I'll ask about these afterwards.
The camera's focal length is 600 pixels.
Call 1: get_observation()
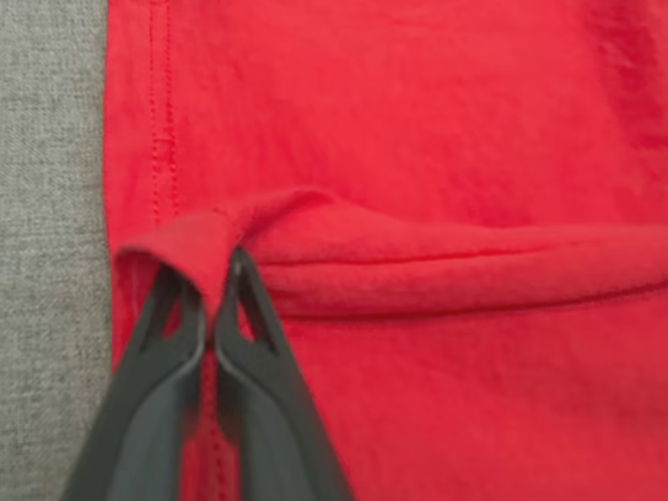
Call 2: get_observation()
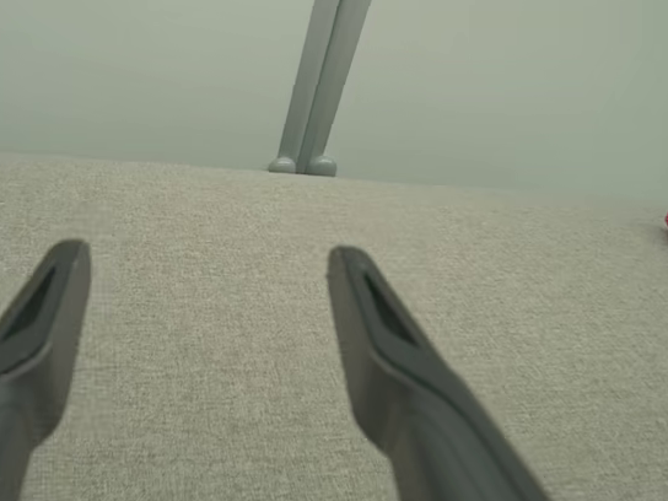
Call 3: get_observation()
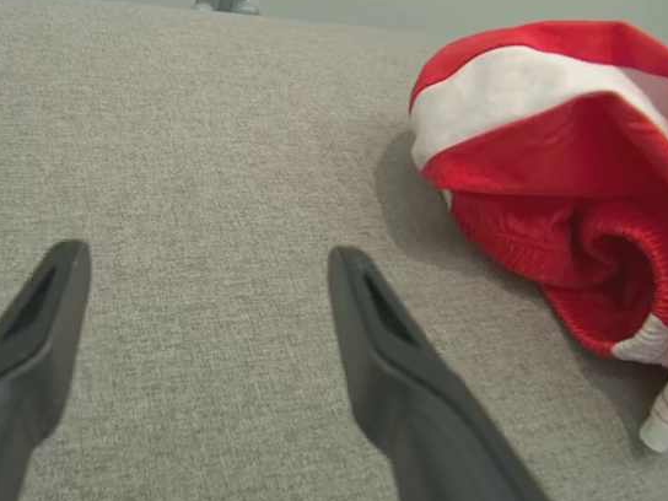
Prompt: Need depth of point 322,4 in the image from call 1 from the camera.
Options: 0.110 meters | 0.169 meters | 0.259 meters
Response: 0.169 meters

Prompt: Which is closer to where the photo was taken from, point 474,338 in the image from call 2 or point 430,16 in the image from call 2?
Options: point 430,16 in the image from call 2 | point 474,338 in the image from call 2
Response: point 474,338 in the image from call 2

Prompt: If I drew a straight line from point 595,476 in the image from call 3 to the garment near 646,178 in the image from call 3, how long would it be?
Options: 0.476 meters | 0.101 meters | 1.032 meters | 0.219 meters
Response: 0.101 meters

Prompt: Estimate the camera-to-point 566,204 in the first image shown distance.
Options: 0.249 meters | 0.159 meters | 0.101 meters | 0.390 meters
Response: 0.159 meters

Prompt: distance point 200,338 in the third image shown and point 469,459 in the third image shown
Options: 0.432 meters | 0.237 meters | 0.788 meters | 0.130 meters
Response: 0.130 meters

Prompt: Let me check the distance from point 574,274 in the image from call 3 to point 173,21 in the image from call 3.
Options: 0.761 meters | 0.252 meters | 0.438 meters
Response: 0.252 meters

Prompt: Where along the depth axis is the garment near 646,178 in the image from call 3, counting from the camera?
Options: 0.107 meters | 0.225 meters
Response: 0.225 meters

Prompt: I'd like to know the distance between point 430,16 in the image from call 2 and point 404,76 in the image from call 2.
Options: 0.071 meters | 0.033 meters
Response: 0.071 meters

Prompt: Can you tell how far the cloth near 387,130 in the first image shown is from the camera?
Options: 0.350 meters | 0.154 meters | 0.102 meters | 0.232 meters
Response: 0.154 meters

